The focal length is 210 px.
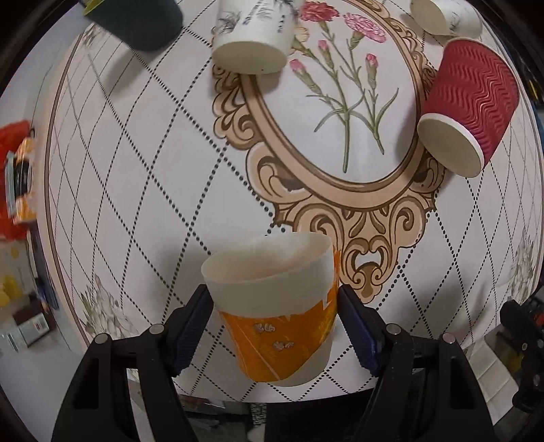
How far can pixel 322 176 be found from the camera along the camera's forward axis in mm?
143

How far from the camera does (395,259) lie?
0.149 metres

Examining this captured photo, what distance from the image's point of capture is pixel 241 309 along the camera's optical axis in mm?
85

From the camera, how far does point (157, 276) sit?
6.67 inches

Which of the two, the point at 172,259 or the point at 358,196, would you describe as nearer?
the point at 358,196

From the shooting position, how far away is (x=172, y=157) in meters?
0.149

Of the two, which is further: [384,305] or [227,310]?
[384,305]

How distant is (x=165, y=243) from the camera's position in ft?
0.534

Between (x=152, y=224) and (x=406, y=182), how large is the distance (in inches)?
8.51

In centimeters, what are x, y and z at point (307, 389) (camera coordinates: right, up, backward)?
(3.8, -17.7, -17.9)

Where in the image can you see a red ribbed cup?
(470, 101)

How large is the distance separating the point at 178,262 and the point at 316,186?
0.129 metres

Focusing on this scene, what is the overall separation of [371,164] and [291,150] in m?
0.061

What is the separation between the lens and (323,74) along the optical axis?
0.128 m

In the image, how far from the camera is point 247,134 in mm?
142

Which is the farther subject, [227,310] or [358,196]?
[358,196]

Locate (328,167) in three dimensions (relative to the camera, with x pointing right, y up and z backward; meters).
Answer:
(0.040, 0.045, -0.142)

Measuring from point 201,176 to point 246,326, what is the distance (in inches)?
4.52
